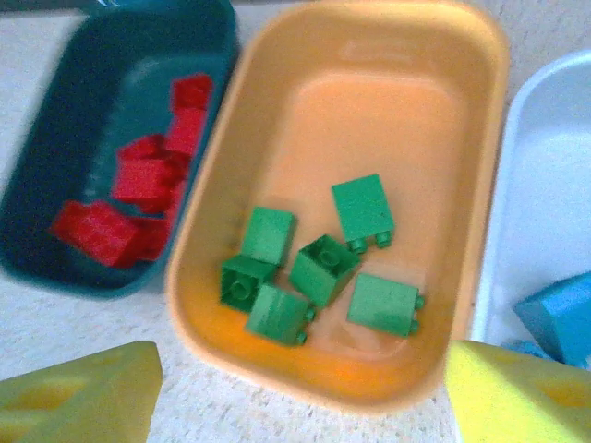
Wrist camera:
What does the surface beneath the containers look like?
It is a pale grey surface with a speckled, mottled look.
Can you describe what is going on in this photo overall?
Toy bricks appear to be sorted by colour into plastic containers on a pale surface. The view is from above, with two yellow-green gripper fingers reaching in from the bottom corners.
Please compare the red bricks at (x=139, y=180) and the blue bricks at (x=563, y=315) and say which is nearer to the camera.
blue bricks
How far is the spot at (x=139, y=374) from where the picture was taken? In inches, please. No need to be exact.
3
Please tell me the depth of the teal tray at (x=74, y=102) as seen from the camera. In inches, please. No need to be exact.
12
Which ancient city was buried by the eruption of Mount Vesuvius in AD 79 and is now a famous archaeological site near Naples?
Pompeii
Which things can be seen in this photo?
There are red, green and blue toy bricks, three plastic containers, a pale speckled surface and two yellow-green gripper fingers.
